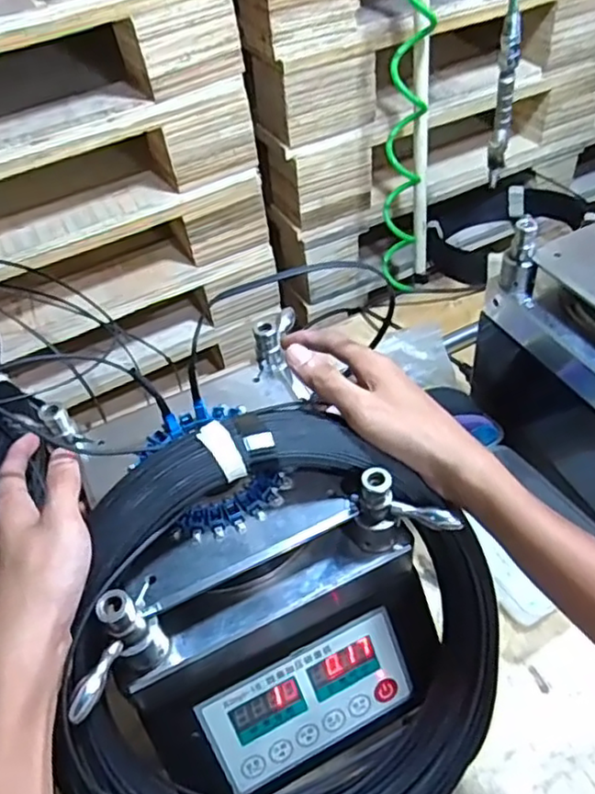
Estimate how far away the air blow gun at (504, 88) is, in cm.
74.9
